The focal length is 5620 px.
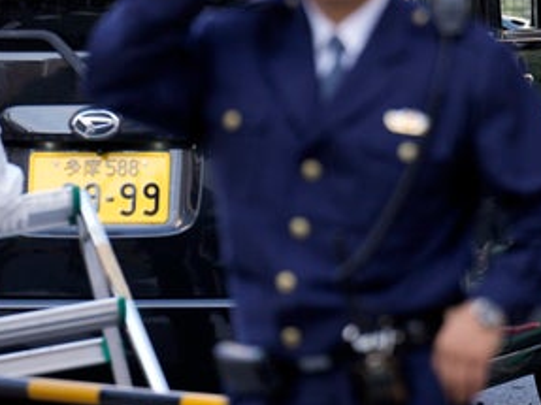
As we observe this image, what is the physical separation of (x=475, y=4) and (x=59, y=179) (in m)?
2.28

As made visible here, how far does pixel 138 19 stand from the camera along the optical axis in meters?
8.79

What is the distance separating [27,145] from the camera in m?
17.1

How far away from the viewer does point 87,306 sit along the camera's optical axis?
15.9m

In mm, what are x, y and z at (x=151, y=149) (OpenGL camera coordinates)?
(-358, 159, -16955)

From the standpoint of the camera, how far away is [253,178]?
8719mm

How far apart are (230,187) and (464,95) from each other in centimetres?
43

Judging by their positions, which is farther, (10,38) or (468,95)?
(10,38)

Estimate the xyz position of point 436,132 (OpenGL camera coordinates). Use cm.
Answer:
(25, 11, -862)

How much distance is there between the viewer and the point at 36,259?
1711 cm

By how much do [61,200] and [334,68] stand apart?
23.6ft

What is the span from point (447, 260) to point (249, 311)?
32cm

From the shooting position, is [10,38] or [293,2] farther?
[10,38]

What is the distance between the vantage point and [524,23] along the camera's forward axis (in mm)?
19838

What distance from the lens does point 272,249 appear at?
340 inches

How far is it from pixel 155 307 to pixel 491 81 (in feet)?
27.1

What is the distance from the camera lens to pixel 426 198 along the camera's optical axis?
8.62 m

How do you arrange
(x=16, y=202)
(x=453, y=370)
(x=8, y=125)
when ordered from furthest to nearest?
1. (x=8, y=125)
2. (x=16, y=202)
3. (x=453, y=370)

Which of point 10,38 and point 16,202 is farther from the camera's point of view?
point 10,38

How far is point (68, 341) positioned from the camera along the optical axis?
56.0ft

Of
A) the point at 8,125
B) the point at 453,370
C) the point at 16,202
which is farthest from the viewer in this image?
the point at 8,125

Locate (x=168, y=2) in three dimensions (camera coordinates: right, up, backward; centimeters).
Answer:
(-16, 31, -880)

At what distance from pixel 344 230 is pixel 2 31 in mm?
8777
